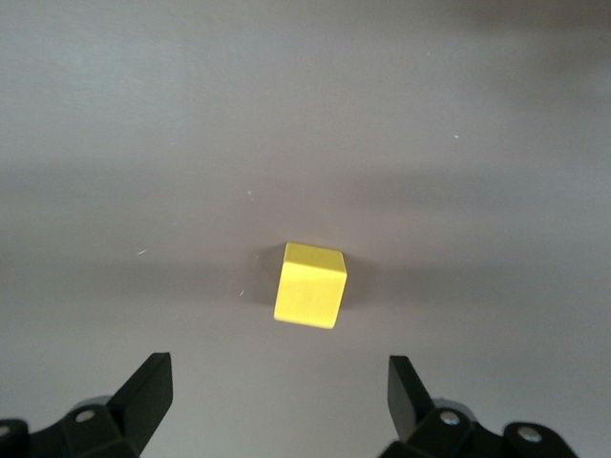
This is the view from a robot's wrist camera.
depth from camera for the block at 310,284
Reply in plain English. Answer: From the lens, the block at 310,284 is about 28.4 centimetres away.
Tell me if the spot at pixel 406,281 is nearer to the camera than 40 centimetres. True or false? Answer: true
Quick one: depth of the spot at pixel 478,168? Reply in plain English. Answer: The depth of the spot at pixel 478,168 is 30.4 centimetres.
In this photo, does the spot at pixel 399,308 lie less than 14 centimetres from the point the shot was taken from? True or false? Answer: false
What's the z-distance of the spot at pixel 304,418 from the camera? Reply in plain English. Answer: In camera coordinates, the spot at pixel 304,418 has a depth of 38.0 centimetres.
Camera-to-spot at pixel 351,380 range? Reply in plain English. Answer: Measured from the camera, the spot at pixel 351,380 is 36.6 centimetres away.
Need depth of the spot at pixel 155,274 from the camera. Reply in plain English. Answer: As far as I can tell, the spot at pixel 155,274 is 33.3 centimetres from the camera.
